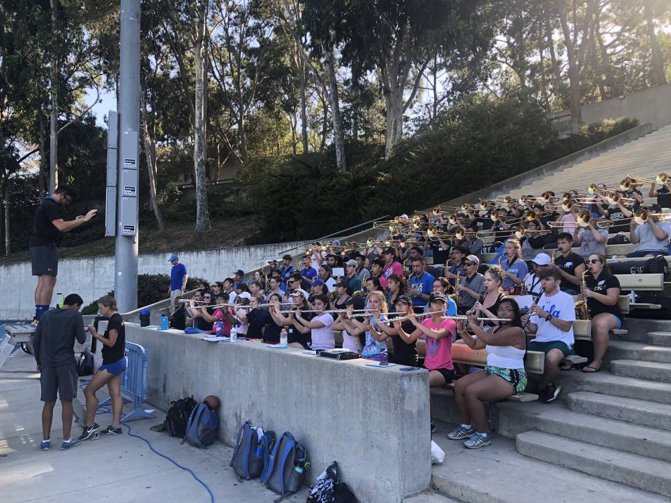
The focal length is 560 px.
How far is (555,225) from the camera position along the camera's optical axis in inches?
376

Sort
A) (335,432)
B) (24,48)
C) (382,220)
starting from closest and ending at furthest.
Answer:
(335,432) < (382,220) < (24,48)

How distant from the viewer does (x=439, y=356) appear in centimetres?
569

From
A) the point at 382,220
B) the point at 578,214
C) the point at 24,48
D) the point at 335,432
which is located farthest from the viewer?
the point at 24,48

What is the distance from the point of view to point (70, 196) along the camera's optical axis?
6059mm

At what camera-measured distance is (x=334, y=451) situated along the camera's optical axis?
4844mm

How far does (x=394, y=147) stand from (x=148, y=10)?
15038 millimetres

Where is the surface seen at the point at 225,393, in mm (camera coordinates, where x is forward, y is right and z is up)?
(6586, -1293, -1662)

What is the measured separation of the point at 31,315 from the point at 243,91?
1950 cm

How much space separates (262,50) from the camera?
1398 inches

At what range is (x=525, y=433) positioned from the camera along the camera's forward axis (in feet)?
15.9

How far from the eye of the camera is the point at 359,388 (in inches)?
181

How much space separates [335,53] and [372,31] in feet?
27.4

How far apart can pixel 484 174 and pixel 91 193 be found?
1089 inches

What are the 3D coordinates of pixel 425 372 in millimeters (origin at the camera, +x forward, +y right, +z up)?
(4410, 708, -950)

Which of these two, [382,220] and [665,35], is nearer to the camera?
[382,220]

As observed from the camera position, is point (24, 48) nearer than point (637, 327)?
No

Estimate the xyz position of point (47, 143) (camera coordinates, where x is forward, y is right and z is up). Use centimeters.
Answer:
(3528, -1808, 680)

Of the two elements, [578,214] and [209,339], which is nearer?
[209,339]

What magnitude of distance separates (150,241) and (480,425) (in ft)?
81.8

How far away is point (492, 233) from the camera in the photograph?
11.2 m

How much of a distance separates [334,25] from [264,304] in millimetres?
15592

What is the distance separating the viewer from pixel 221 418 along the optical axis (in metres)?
6.63
